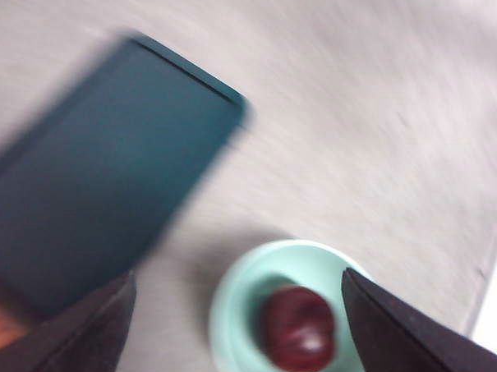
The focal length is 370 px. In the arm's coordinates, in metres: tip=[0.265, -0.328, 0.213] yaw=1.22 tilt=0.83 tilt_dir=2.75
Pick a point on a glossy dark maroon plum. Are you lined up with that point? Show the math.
Glossy dark maroon plum: pixel (296, 321)
Spot straight below the gripper: (232, 338)
Error right in the image ~ 0.042 m
Error up in the image ~ 0.006 m
Image right, in the arm's axes = (cos(yaw), sin(yaw)) = (cos(1.22), sin(1.22)) = (0.344, 0.939)
Image up, in the arm's axes = (-sin(yaw), cos(yaw)) = (-0.939, 0.344)
Move = error right * image right + error up * image up = 0.042 * (0.344, 0.939) + 0.006 * (-0.939, 0.344) = (0.009, 0.042) m
New position = tip + move = (0.265, -0.328) + (0.009, 0.042) = (0.274, -0.286) m
Length of the move = sqrt(0.009**2 + 0.042**2) = 0.043 m
Lined up (within 0.02 m)? 0.043 >= 0.02, so no
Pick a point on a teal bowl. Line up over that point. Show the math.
Teal bowl: pixel (311, 264)
Spot straight below the gripper: (232, 338)
Error right in the image ~ 0.066 m
Error up in the image ~ 0.056 m
Image right, in the arm's axes = (cos(yaw), sin(yaw)) = (cos(1.22), sin(1.22)) = (0.344, 0.939)
Image up, in the arm's axes = (-sin(yaw), cos(yaw)) = (-0.939, 0.344)
Move = error right * image right + error up * image up = 0.066 * (0.344, 0.939) + 0.056 * (-0.939, 0.344) = (-0.030, 0.081) m
New position = tip + move = (0.265, -0.328) + (-0.030, 0.081) = (0.235, -0.247) m
Length of the move = sqrt((-0.030)**2 + 0.081**2) = 0.086 m
Lined up before the move (within 0.02 m)? 0.086 >= 0.02, so no
